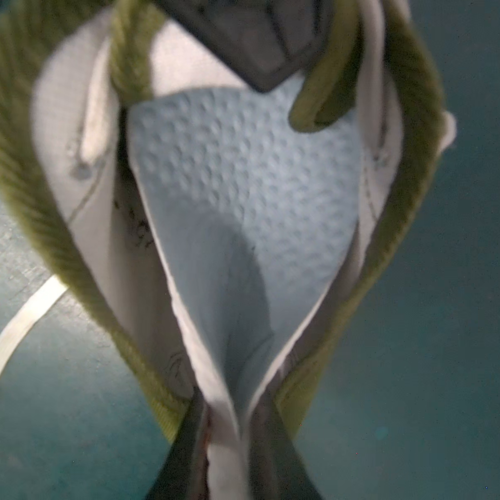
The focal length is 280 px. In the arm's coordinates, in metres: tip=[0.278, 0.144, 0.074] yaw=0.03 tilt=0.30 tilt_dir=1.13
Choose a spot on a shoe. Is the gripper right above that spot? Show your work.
Shoe: at (12, 186)
Going straight down, the gripper lands at: (223, 405)
Gap right in the image: about -0.043 m
Gap up in the image: about 0.068 m
Image right, in the arm's axes = (cos(yaw), sin(yaw)) = (cos(0.03), sin(0.03)) = (1.000, 0.030)
Image up, in the arm's axes = (-sin(yaw), cos(yaw)) = (-0.030, 1.000)
Move = gap right * image right + gap up * image up = -0.043 * (1.000, 0.030) + 0.068 * (-0.030, 1.000) = (-0.045, 0.067) m
New position = tip + move = (0.278, 0.144) + (-0.045, 0.067) = (0.233, 0.211) m
Length of the move = sqrt((-0.045)^2 + 0.067^2) = 0.081 m
Lined up (within 0.02 m)? 0.081 >= 0.02, so no
